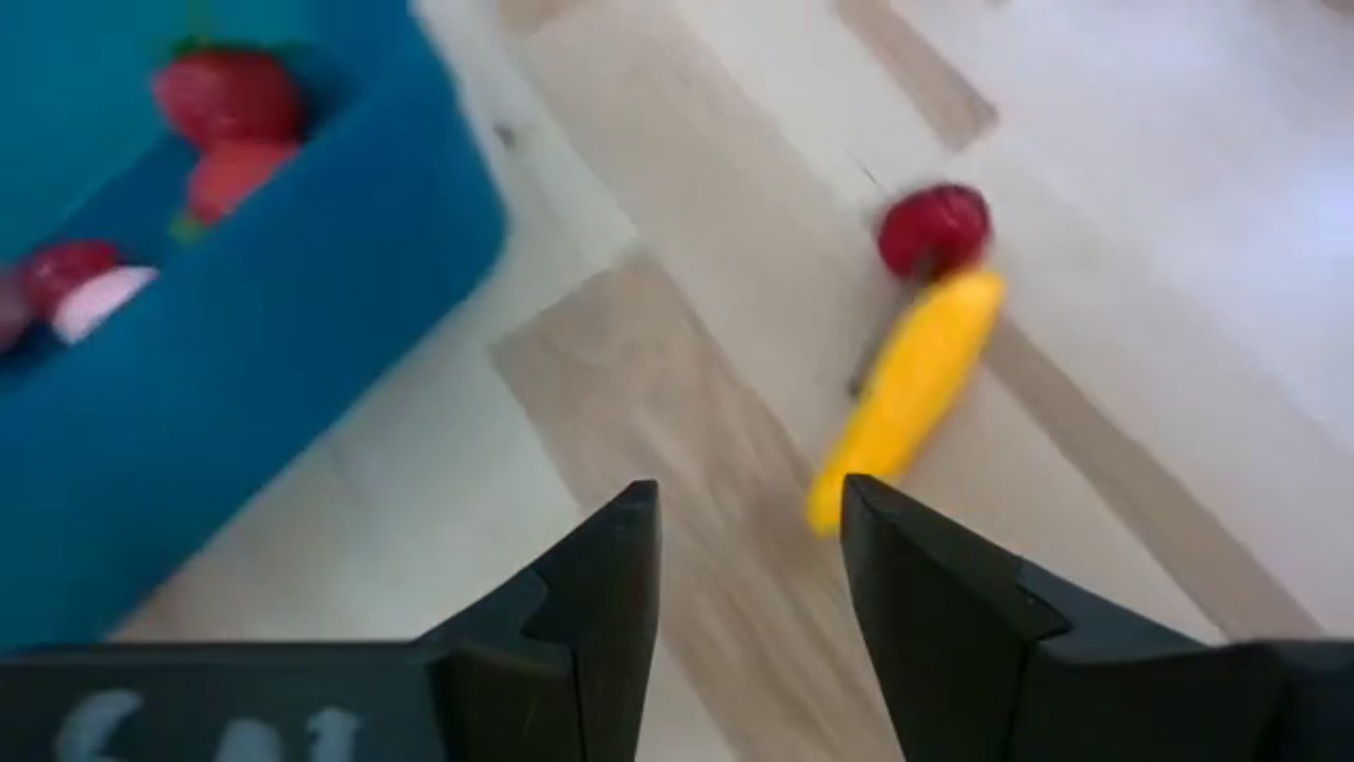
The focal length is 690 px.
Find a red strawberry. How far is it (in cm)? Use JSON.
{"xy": [227, 94], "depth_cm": 16.2}
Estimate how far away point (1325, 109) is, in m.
0.155
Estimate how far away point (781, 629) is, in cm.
14.2
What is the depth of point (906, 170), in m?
0.165
